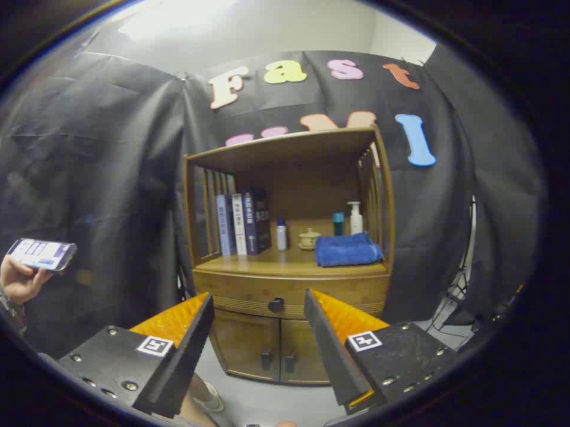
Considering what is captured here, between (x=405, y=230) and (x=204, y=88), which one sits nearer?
(x=405, y=230)

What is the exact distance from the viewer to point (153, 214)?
0.71 m

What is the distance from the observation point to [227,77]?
82.9 cm

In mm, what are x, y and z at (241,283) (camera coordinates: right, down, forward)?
(-108, 205, 459)

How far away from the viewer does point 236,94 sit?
837 mm

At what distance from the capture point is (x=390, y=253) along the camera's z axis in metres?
0.39

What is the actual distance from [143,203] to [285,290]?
0.69 m

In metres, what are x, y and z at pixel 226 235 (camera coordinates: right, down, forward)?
(-0.205, 0.090, 0.660)

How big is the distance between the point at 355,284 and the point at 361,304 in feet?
0.22

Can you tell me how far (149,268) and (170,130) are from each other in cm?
78.6

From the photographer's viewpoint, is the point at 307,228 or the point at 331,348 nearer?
the point at 331,348

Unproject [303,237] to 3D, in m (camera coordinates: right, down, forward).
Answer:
(0.067, 0.097, 0.684)

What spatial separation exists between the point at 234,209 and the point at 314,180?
0.35 metres

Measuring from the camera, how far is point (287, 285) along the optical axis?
43.4cm

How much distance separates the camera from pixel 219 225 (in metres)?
0.67

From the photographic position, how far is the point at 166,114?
2.479 ft

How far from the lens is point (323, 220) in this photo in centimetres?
77.2

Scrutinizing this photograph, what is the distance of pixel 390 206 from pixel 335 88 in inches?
30.25

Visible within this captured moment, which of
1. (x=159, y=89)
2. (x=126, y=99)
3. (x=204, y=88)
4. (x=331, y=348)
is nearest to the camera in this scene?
(x=331, y=348)

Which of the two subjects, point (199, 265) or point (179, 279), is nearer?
point (199, 265)

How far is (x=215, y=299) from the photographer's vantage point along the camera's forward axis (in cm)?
47.7

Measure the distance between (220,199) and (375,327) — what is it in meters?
0.66

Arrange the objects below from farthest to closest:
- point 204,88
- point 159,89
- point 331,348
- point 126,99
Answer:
point 204,88 > point 159,89 > point 126,99 > point 331,348
